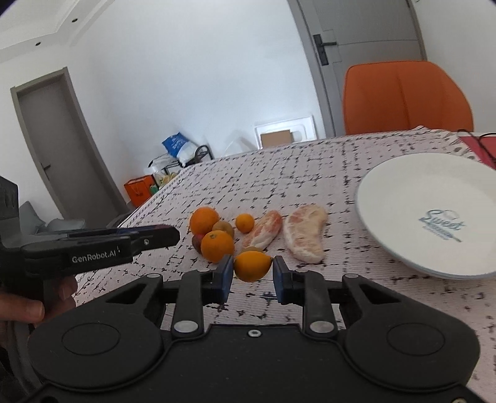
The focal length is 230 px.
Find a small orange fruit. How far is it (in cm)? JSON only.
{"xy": [217, 244], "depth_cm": 24.5}
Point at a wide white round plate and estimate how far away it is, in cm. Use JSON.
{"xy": [429, 207], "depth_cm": 20.7}
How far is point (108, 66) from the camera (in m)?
1.73
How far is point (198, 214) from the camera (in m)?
0.30
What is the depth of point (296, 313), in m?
0.17
